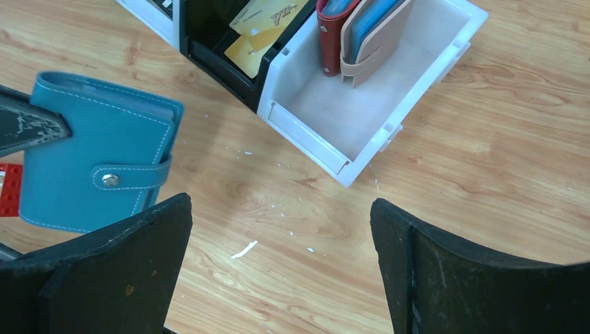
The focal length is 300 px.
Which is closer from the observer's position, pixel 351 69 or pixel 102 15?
pixel 351 69

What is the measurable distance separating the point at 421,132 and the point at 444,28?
0.326 feet

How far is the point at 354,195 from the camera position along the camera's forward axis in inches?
12.29

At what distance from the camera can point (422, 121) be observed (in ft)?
1.02

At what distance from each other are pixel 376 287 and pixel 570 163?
0.22 metres

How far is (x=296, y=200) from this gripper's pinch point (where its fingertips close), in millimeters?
173

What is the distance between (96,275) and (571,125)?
0.39m

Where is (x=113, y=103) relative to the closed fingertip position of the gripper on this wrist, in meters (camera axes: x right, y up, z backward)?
(-0.100, 0.055, -0.026)

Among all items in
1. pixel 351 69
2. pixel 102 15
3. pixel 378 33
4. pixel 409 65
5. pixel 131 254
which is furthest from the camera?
pixel 102 15

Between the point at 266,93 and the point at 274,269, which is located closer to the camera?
the point at 266,93

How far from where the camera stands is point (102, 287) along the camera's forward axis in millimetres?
78

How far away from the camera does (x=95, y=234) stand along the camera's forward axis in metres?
0.09

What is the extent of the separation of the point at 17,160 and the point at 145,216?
41.8 centimetres

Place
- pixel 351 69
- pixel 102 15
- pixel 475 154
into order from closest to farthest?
1. pixel 351 69
2. pixel 475 154
3. pixel 102 15

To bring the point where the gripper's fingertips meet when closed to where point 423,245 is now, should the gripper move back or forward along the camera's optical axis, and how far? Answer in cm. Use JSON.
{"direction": "back", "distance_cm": 6.1}

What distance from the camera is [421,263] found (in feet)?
0.29

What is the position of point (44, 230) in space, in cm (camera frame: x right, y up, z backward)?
(-30.9, -8.2, -36.9)

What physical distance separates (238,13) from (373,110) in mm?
198

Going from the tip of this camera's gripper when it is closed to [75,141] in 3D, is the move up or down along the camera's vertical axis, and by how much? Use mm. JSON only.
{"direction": "up", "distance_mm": 32}

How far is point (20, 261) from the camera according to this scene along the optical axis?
0.208 ft

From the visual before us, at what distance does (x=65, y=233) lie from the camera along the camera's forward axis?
364 mm

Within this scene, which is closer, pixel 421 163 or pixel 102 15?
pixel 421 163

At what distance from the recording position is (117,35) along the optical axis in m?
0.39

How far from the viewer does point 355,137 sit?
0.32m

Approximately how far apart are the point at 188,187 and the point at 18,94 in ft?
0.64

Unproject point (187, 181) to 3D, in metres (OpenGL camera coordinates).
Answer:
(-0.121, -0.019, -0.345)

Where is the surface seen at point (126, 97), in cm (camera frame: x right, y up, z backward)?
(-10.2, 4.2, -18.2)
